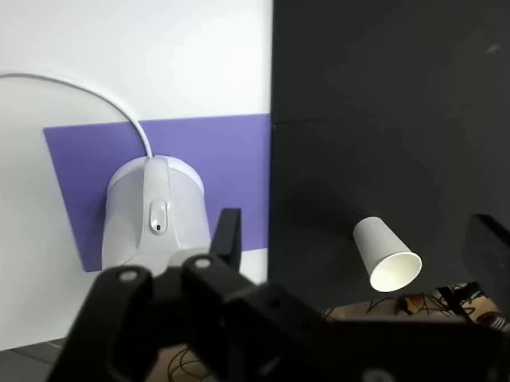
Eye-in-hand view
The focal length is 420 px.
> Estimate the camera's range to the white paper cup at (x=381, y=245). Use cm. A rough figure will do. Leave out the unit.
67
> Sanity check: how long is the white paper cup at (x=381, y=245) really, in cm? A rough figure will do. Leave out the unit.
13
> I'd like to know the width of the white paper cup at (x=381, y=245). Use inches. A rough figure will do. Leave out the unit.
3
